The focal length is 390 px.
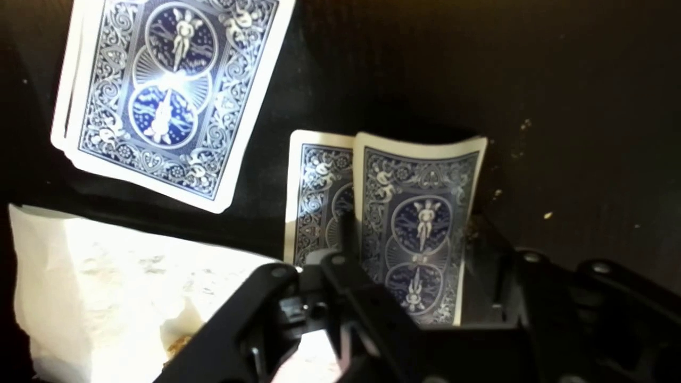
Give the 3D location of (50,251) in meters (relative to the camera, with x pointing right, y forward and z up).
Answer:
(-0.128, 0.171, -0.025)

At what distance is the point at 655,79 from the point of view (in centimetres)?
14.3

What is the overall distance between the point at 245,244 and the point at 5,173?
10.3 cm

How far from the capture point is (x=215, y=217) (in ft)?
0.555

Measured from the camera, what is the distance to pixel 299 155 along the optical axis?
0.157m

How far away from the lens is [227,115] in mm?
146

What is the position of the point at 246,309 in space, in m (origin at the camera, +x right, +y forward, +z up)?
(-0.025, 0.099, -0.030)

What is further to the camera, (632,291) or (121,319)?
(121,319)

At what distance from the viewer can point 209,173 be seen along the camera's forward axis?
0.155 m

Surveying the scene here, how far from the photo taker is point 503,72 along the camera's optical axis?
14.3 cm

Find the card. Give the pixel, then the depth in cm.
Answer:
(420, 228), 15.6 cm

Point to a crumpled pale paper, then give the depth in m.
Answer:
(107, 282), 0.179 m

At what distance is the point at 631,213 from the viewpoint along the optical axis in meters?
0.165

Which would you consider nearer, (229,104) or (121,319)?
(229,104)

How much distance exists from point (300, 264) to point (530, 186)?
104mm

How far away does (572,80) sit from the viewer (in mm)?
143

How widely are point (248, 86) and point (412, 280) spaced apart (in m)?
0.101

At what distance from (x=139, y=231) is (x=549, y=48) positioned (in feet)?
0.591

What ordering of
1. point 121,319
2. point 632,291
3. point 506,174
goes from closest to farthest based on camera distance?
point 632,291, point 506,174, point 121,319
